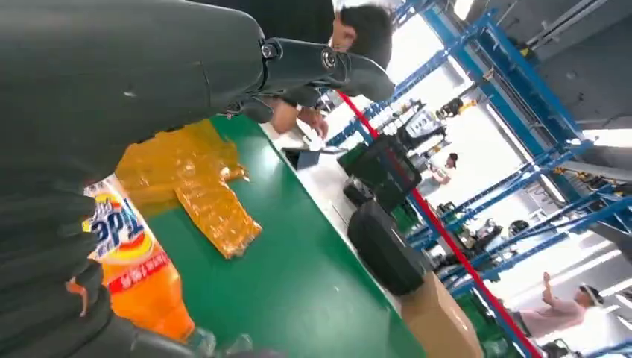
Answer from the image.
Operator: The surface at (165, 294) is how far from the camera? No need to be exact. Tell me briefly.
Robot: The distance from the camera to the surface at (165, 294) is 11in.
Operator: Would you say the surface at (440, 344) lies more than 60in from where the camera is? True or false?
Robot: False.
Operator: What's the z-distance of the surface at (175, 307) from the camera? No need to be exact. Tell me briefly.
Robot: The distance from the camera to the surface at (175, 307) is 11in.
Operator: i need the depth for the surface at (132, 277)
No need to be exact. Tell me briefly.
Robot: The depth of the surface at (132, 277) is 10in.
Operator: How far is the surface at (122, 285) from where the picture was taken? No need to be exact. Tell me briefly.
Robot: From the lens, the surface at (122, 285) is about 10in away.
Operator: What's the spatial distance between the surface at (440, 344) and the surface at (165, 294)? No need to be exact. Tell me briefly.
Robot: As the crow flies, the surface at (440, 344) to the surface at (165, 294) is 31in.
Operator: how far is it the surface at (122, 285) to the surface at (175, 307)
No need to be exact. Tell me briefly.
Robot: The estimated distance from the surface at (175, 307) to the surface at (122, 285) is 2in.
